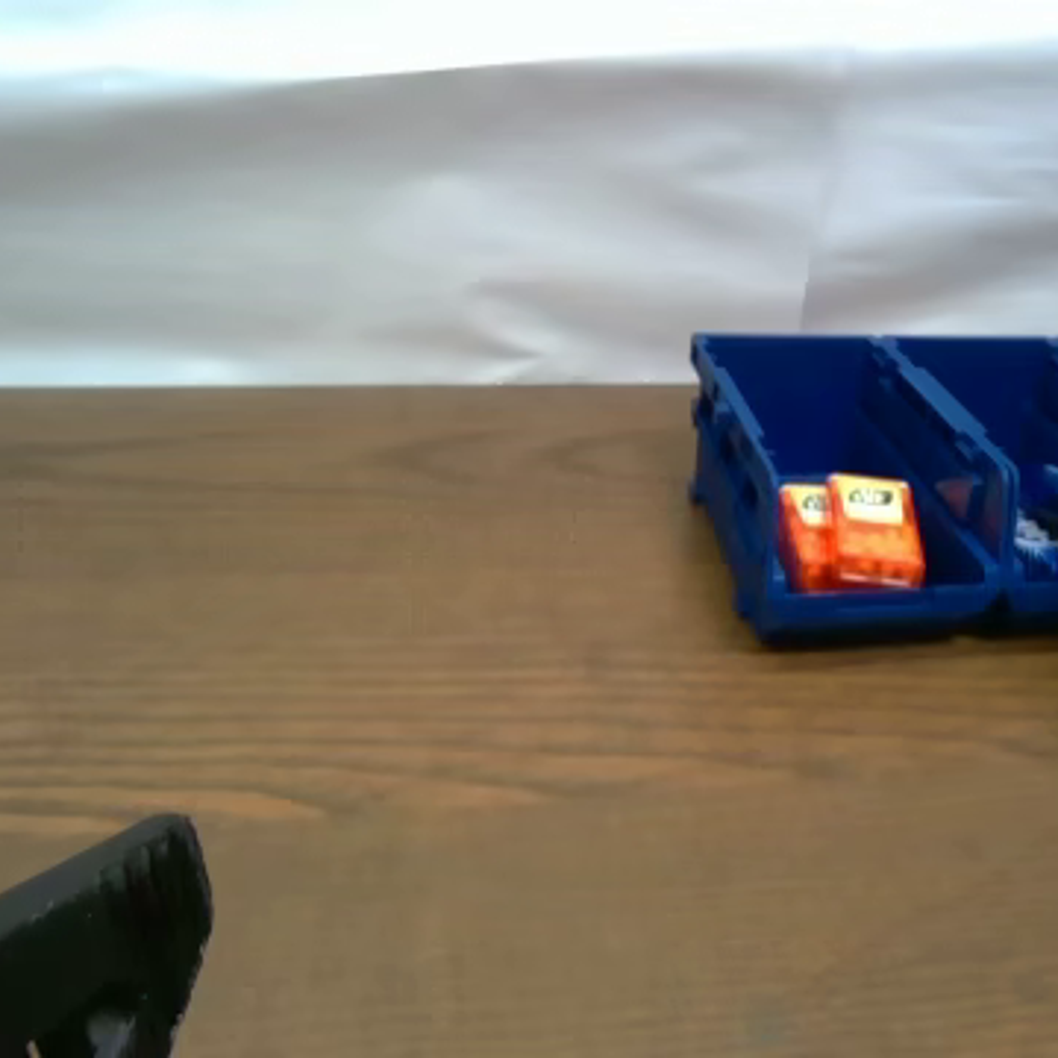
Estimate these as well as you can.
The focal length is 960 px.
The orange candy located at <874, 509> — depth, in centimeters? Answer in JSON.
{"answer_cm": 40.3}
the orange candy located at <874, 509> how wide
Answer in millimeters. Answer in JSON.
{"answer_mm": 35}
